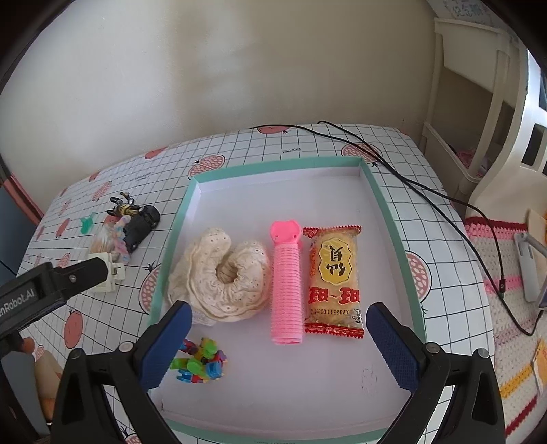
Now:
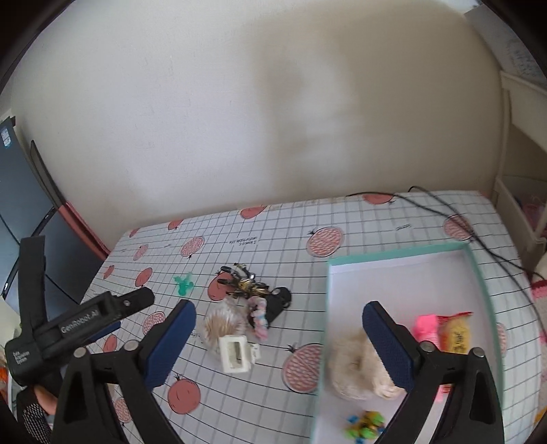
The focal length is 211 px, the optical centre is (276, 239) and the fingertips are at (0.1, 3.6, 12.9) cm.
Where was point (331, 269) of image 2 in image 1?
[197, 186]
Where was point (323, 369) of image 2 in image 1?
[160, 282]
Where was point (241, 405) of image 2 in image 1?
[107, 331]
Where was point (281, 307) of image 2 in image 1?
[149, 227]
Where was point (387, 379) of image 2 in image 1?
[215, 291]
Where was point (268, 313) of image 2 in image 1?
[132, 230]
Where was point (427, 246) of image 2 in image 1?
[307, 160]
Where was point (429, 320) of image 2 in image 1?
[288, 227]
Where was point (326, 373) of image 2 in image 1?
[163, 286]
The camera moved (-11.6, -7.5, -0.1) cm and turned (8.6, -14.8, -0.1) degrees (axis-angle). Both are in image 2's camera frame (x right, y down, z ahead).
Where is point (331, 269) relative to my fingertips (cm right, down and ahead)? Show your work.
In image 1: (197, 186)
Lens distortion: too large to triangulate
Depth by eye ≈ 29.9 cm
Right of the camera ≈ 8.0 cm
Down from the camera ≈ 4.3 cm
From the fingertips = (right, down, depth) - fingertips = (8.0, 4.3, 29.9) - (0.1, 3.6, 12.9) = (7.9, 0.7, 17.0) cm
Between the fingers? no
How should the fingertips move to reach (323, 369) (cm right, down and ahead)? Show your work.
In image 1: (160, 282)
Lens distortion: too large to triangulate
Depth by eye ≈ 19.8 cm
Right of the camera ≈ 5.2 cm
Down from the camera ≈ 14.5 cm
From the fingertips = (right, down, depth) - fingertips = (5.2, 14.5, 19.8) - (0.1, 3.6, 12.9) = (5.1, 10.9, 6.9) cm
Between the fingers? no
